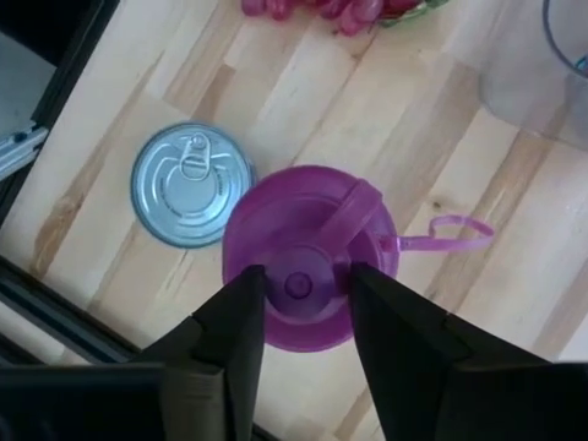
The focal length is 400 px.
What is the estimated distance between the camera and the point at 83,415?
0.03 metres

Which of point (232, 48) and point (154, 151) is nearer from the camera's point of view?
point (154, 151)

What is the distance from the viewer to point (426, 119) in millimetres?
282

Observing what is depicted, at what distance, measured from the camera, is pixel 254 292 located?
8.6 cm

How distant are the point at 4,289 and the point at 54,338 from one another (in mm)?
55

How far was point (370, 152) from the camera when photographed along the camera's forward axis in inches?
11.24

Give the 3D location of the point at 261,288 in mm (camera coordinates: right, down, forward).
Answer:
(-8, 16, 93)

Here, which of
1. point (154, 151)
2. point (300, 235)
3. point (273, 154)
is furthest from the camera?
point (273, 154)

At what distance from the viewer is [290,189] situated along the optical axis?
0.399ft

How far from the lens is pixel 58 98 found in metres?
0.30

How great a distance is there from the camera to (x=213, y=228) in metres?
0.27

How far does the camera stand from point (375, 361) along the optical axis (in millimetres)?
87

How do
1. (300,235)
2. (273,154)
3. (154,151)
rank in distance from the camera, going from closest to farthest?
(300,235) < (154,151) < (273,154)

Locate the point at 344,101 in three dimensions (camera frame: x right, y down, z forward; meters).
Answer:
(0.036, -0.085, 0.286)

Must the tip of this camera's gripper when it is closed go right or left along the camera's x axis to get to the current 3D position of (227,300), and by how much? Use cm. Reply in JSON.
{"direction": "left", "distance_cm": 2.0}

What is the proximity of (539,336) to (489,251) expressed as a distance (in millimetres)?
67

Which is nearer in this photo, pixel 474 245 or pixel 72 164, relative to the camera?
pixel 474 245

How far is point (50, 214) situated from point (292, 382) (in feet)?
0.75

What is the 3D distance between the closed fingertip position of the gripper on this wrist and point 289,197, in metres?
0.03

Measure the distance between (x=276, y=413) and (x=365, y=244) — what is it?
0.23 meters

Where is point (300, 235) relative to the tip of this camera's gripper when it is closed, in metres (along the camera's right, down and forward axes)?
(-0.004, -0.014, 0.001)

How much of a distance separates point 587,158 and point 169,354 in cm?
31.0

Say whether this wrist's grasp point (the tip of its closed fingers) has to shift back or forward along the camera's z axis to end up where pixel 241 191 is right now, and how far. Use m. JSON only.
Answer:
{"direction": "forward", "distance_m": 0.154}

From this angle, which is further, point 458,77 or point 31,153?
point 31,153

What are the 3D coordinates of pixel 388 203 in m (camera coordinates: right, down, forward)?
(0.067, -0.012, 0.285)

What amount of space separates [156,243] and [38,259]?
10.0cm

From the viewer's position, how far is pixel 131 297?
30.3 centimetres
